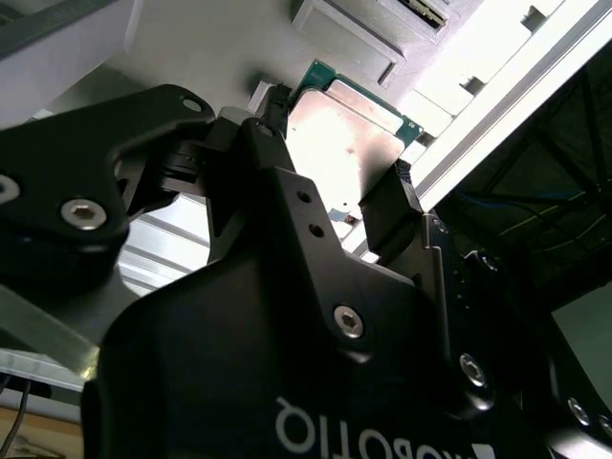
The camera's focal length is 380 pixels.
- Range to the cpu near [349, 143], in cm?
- 14.8 cm
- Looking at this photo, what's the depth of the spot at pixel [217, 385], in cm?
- 5.8 cm
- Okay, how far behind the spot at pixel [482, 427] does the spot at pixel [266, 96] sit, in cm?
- 6.5 cm
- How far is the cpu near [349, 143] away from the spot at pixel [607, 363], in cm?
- 121.8 cm
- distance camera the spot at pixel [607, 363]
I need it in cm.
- 99.1 cm
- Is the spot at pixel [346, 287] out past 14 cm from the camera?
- no
